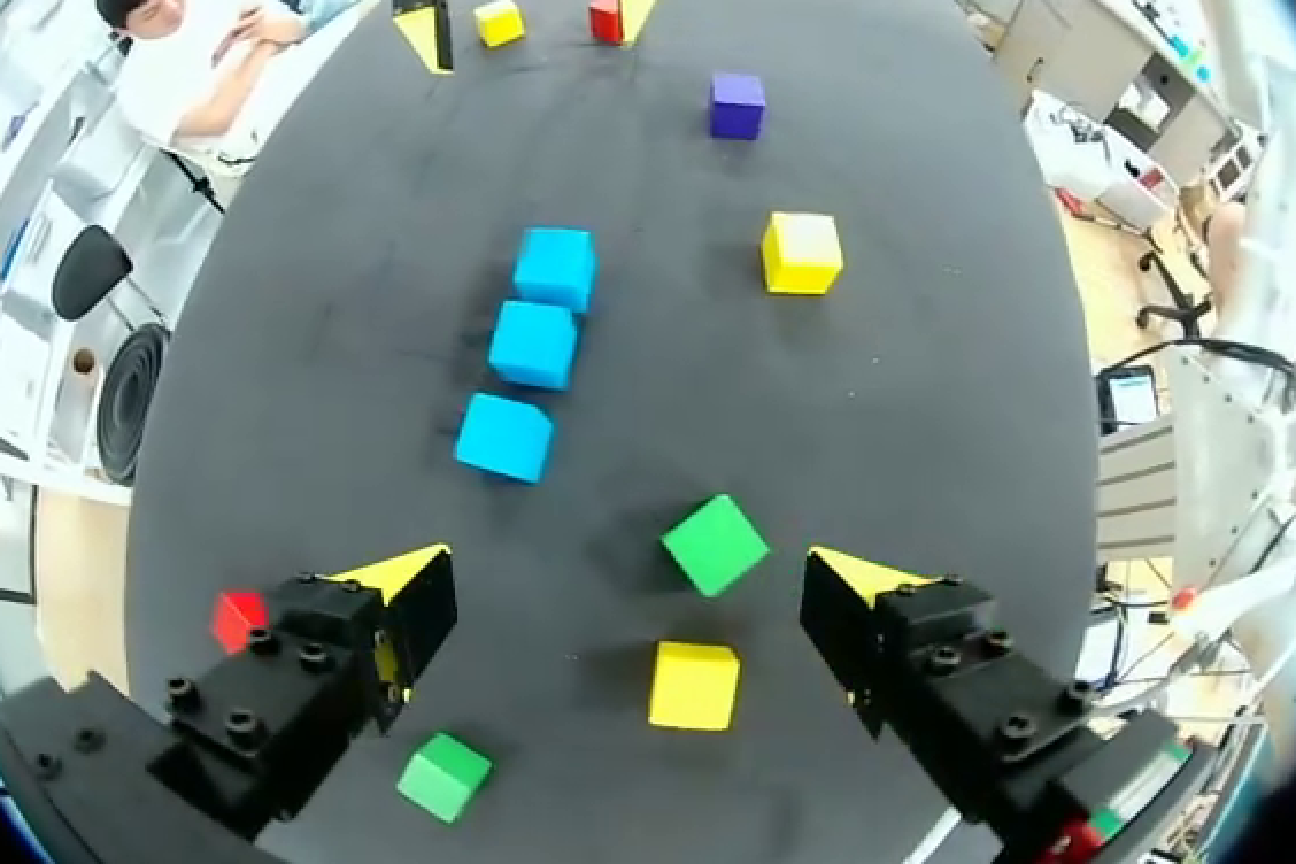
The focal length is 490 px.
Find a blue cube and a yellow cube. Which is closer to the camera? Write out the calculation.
Blue cube: at (504, 437), depth ≈ 19.4 cm
Yellow cube: at (692, 690), depth ≈ 15.7 cm
Depths: 15.7 < 19.4
Closer: yellow cube
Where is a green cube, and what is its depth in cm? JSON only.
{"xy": [713, 545], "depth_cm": 17.5}
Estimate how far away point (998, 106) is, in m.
0.282
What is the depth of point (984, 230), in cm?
24.4
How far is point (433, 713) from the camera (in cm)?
18.2
